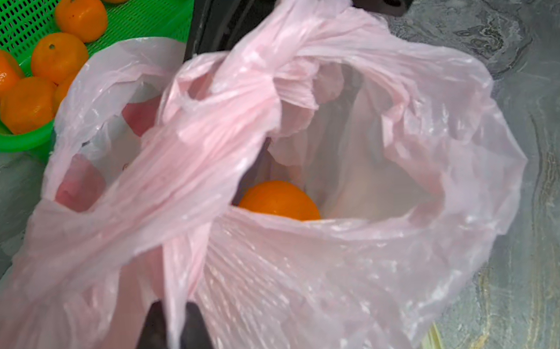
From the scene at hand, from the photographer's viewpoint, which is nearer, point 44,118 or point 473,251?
point 473,251

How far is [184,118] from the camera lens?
9.8cm

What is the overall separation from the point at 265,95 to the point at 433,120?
66 millimetres

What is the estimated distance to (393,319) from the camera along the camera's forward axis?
0.408 ft

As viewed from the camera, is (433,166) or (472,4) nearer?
(433,166)

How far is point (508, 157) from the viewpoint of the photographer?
14.6 centimetres

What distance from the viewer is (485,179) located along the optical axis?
0.143 meters

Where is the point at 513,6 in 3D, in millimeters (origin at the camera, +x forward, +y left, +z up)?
(536, -288, 207)

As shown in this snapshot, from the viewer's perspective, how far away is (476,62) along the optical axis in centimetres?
14.6

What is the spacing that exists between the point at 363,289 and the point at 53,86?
40.7 cm

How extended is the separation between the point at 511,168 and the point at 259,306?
9.7 cm

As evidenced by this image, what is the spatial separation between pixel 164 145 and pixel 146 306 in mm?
39

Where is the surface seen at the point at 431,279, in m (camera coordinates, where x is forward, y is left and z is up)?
(0.131, -0.043, -0.028)

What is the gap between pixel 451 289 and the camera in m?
0.133

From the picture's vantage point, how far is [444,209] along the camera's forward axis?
13.8 centimetres

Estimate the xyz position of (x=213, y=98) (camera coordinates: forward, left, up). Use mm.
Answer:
(102, 19, 21)

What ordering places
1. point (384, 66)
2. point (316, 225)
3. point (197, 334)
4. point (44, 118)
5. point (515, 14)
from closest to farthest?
point (197, 334)
point (316, 225)
point (384, 66)
point (44, 118)
point (515, 14)

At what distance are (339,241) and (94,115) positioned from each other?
4.35 inches

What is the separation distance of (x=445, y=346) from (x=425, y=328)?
22.9 cm

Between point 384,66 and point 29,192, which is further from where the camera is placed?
point 29,192

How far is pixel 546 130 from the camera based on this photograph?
439mm

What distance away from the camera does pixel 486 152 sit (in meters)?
0.145

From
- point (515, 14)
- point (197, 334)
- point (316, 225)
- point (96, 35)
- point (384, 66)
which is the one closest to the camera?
point (197, 334)
